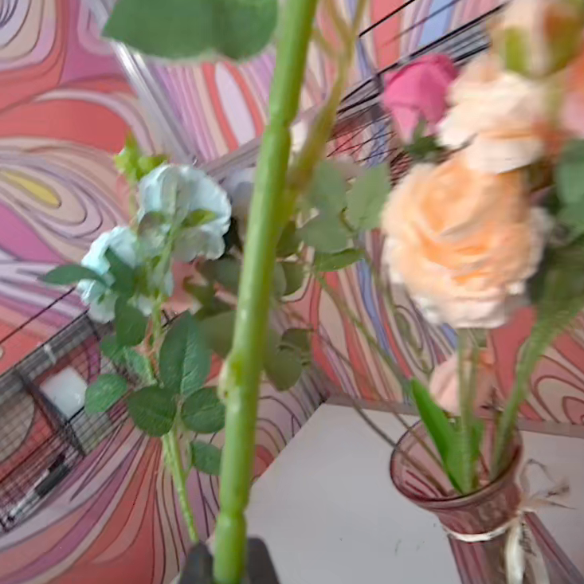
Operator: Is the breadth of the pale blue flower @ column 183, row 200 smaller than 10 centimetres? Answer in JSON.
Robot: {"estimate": true}
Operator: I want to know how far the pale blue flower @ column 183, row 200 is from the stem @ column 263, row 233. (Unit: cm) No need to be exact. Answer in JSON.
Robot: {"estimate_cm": 33}
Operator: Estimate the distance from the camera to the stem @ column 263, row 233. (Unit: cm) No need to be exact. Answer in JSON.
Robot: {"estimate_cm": 8}
